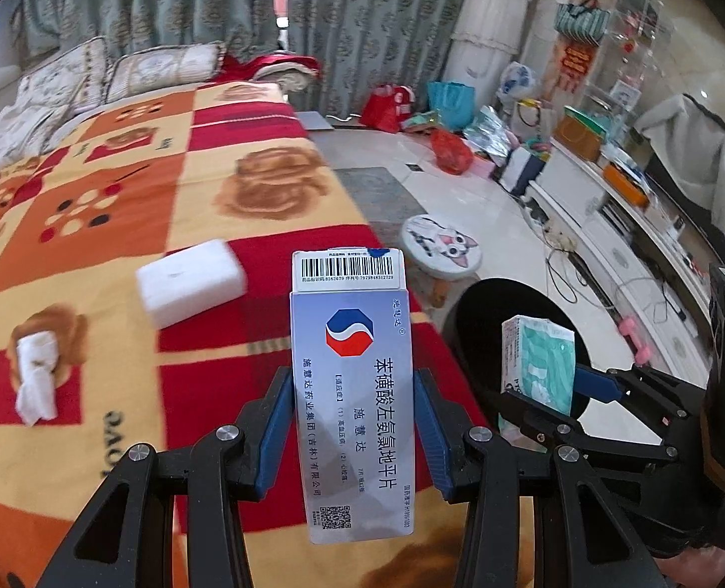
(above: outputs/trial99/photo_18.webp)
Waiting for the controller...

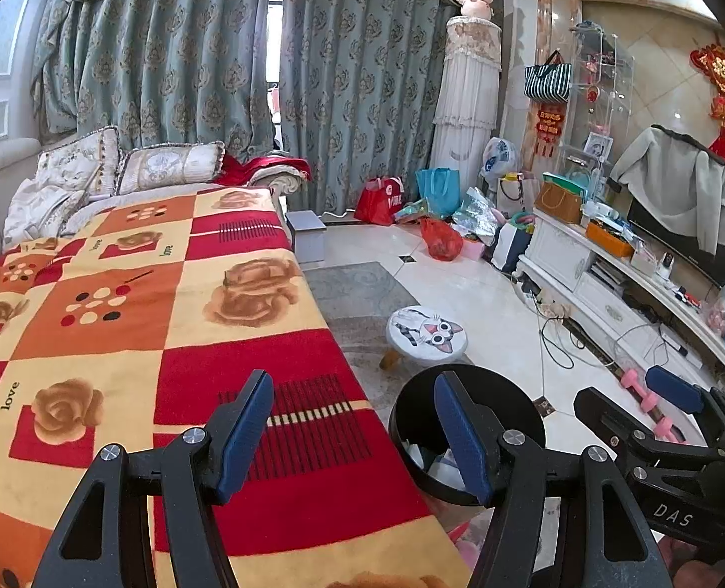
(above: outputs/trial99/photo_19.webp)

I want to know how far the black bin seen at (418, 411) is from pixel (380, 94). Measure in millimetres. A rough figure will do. 2244mm
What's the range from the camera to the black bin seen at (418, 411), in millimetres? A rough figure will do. 398mm
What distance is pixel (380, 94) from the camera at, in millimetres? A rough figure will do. 1932mm
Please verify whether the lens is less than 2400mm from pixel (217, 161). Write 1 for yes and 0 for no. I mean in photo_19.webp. 1
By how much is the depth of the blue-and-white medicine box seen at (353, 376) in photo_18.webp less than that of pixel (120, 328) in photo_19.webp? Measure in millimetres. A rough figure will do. 247mm
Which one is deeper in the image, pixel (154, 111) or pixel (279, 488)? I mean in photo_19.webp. pixel (154, 111)
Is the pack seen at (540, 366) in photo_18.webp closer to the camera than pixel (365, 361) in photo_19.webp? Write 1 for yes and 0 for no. 1
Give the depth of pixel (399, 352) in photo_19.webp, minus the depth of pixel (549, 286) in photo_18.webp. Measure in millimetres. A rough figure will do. -250mm
